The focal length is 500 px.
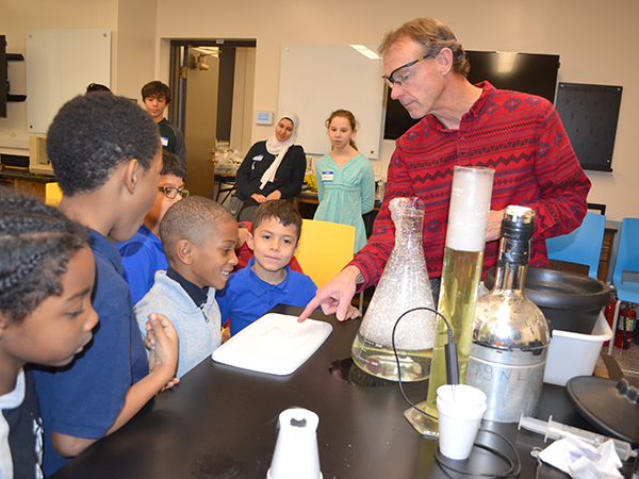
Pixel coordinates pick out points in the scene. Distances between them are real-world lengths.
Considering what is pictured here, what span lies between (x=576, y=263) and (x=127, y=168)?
3.14 m

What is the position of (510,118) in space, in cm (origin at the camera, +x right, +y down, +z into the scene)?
(50, -32, 132)

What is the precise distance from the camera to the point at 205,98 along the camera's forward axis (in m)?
6.21

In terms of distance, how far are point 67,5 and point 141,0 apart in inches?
28.9

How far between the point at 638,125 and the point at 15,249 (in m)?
4.47

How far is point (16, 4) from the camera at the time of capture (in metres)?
5.11

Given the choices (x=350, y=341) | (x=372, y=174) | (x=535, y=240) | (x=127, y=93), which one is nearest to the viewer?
(x=350, y=341)

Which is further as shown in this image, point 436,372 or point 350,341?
point 350,341

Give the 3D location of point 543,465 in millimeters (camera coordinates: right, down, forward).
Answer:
(286, 289, 644)

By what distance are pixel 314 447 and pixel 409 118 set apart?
4087 mm

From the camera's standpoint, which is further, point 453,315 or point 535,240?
point 535,240

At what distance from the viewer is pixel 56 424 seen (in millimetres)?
694

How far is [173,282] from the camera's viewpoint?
47.6 inches

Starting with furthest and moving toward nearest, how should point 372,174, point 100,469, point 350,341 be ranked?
point 372,174, point 350,341, point 100,469

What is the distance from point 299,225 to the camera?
1.92m

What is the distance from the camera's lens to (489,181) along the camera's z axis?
25.4 inches

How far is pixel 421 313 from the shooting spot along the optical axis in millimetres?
833

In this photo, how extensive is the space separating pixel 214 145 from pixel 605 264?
4667 millimetres

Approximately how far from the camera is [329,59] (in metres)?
4.51

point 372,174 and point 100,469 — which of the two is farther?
point 372,174

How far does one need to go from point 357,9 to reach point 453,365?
442cm

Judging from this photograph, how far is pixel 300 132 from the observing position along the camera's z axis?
470 cm

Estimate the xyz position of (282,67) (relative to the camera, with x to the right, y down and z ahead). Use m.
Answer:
(-0.34, -1.59, 4.66)
